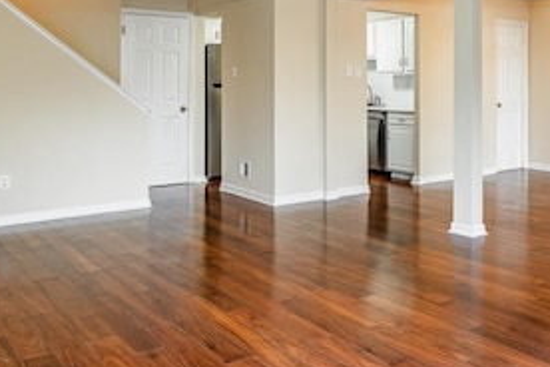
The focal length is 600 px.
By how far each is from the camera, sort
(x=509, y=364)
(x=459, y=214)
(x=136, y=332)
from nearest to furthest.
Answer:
1. (x=509, y=364)
2. (x=136, y=332)
3. (x=459, y=214)

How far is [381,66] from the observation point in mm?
8172

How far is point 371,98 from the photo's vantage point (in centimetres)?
850

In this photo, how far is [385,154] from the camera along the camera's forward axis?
311 inches

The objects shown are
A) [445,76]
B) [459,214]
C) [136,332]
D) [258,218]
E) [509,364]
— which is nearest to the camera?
[509,364]

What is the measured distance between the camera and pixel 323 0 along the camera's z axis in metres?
6.27

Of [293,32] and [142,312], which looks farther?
[293,32]

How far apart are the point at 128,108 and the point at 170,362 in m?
3.85

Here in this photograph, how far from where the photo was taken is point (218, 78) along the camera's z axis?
796 centimetres

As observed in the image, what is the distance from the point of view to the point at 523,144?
318 inches

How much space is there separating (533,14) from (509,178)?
95.8 inches

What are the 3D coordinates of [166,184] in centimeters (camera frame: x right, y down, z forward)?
(-124, -3, 770)

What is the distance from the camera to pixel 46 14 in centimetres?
650

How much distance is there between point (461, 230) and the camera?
4.77m

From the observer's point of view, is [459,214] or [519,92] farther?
[519,92]

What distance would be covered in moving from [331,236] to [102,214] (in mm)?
2381

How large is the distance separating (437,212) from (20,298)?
3455mm

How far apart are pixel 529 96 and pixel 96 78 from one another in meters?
5.57

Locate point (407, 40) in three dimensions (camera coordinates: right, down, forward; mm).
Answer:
(1727, -1852, 7483)

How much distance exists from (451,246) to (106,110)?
361 cm

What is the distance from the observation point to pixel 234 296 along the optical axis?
3725mm

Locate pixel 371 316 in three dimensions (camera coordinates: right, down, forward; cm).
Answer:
(53, 70, 328)

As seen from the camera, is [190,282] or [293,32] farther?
[293,32]
